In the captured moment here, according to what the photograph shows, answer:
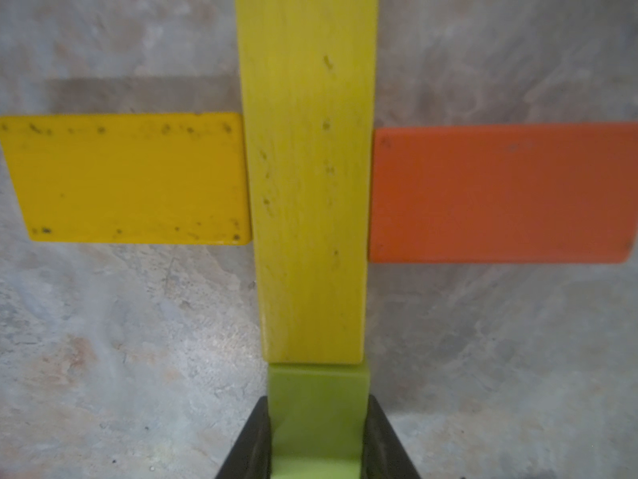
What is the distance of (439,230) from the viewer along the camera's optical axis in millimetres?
66

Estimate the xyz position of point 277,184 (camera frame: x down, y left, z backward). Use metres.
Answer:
(-0.012, 0.010, -0.064)

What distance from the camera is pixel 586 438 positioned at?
0.312 ft

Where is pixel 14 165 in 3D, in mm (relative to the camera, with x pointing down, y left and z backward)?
(-17, 77, -67)

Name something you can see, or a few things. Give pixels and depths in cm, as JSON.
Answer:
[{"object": "lime block", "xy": [318, 418], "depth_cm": 7.6}]

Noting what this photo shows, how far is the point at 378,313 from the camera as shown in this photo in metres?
0.087

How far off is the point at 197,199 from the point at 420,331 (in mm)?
77

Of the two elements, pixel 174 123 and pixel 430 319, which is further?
pixel 430 319

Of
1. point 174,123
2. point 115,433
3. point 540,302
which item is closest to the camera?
point 174,123

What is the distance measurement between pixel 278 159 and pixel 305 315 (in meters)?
0.037

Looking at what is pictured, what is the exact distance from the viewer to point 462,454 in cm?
9.9

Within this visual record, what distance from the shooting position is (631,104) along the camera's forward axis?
0.071 m

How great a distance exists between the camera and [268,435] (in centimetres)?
7.4

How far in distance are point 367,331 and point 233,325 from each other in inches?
1.79

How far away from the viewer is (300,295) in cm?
7.0

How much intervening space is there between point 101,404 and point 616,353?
186 millimetres

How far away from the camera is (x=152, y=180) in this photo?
66 mm

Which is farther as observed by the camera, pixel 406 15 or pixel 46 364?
pixel 46 364
